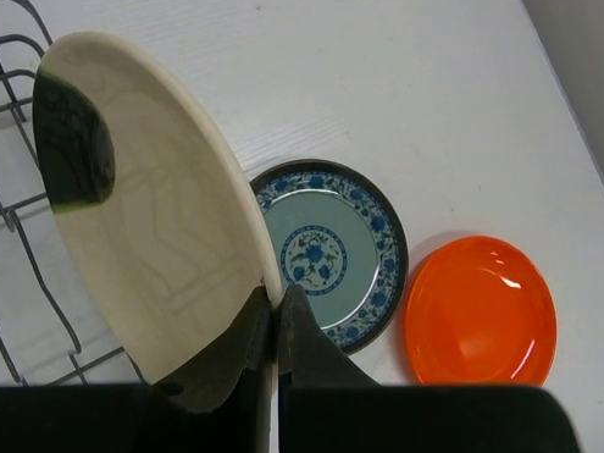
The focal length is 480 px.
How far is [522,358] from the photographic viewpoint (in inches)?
16.44

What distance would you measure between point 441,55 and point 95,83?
351 mm

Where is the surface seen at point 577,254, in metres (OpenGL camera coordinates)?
(0.265, -0.027, -0.462)

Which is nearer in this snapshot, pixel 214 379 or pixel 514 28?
pixel 214 379

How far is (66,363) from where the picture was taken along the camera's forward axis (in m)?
0.312

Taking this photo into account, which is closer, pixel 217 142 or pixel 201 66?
pixel 217 142

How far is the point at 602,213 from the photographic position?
0.479 metres

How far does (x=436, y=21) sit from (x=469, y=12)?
0.040 m

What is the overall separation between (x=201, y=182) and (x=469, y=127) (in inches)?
13.36

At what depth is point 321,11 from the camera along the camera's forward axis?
0.408 m

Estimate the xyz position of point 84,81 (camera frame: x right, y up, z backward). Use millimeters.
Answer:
(-80, 53, -176)

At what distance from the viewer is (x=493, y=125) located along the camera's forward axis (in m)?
0.450

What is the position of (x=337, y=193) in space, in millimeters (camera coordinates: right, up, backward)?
(28, 26, -384)

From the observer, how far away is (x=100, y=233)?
216 mm

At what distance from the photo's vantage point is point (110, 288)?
224 millimetres

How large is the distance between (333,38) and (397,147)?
106 millimetres

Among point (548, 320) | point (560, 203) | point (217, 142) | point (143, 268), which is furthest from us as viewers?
point (560, 203)

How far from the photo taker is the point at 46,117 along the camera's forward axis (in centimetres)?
19.5

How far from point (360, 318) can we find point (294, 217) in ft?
0.305

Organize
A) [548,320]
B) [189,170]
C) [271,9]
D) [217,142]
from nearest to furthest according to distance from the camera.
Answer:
[217,142] < [189,170] < [271,9] < [548,320]

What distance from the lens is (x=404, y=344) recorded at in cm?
37.7

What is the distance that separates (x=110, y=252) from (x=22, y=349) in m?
0.144

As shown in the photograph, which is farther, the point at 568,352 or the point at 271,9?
the point at 568,352
